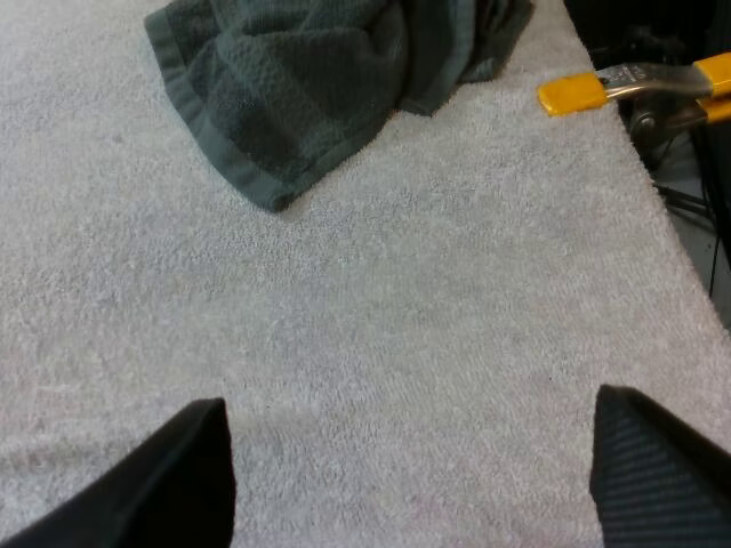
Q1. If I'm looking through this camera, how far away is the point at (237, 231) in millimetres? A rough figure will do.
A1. roughly 380 mm

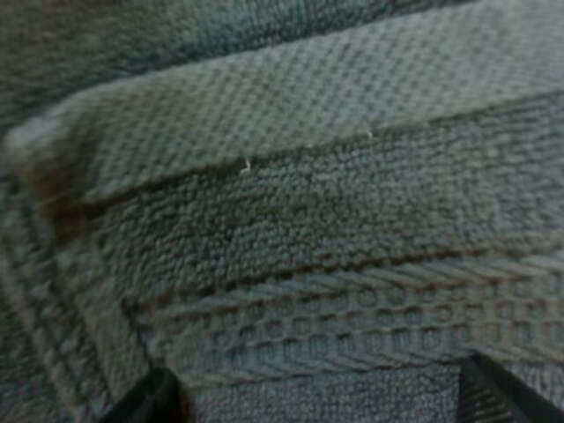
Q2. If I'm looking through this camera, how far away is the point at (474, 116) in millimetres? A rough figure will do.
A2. roughly 129 mm

